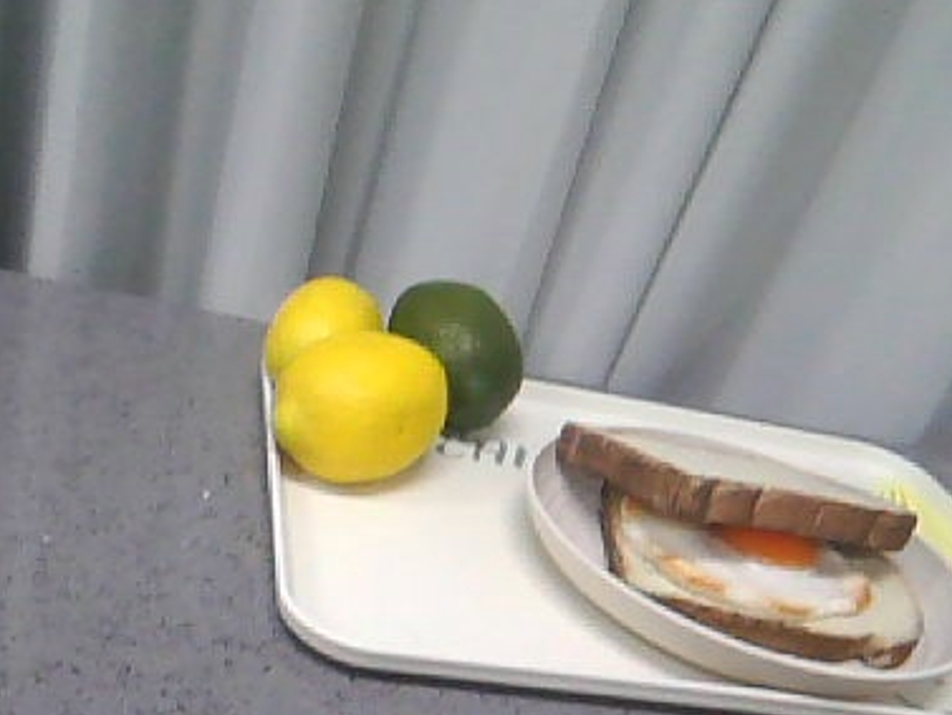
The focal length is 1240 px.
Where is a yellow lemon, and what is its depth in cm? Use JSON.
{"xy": [357, 413], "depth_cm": 50.6}
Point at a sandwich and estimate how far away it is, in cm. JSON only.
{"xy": [738, 539], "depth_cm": 51.7}
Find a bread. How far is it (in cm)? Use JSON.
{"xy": [688, 481], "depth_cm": 47.8}
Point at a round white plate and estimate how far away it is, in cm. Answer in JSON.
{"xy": [549, 481], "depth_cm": 55.5}
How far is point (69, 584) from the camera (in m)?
0.430
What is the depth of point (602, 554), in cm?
53.3
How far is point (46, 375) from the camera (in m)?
0.563
